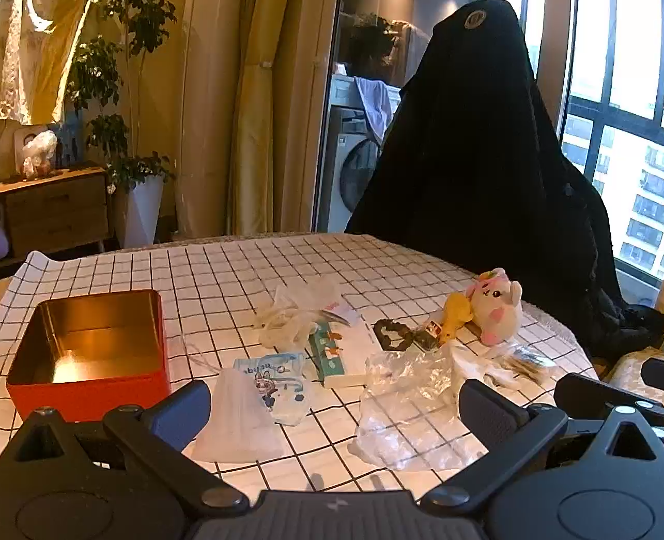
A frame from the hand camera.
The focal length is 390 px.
Estimate depth: the open red tin box seen at (x=91, y=354). Use cm. Roughly is fine. Tell me briefly. Roughly 45 cm.
Of the spot at pixel (x=210, y=17) and the white grid tablecloth seen at (x=247, y=271), which has the smaller depth? Tell me briefly. The white grid tablecloth seen at (x=247, y=271), I think.
Out of the spot at pixel (x=535, y=361) and the spot at pixel (x=580, y=230), which one is the farther away? Tell me briefly. Looks like the spot at pixel (x=580, y=230).
Can you tell how far the small packet seen at (x=530, y=359) is from the camera in cm? Roughly is fine. Tell me briefly. Its depth is about 49 cm.
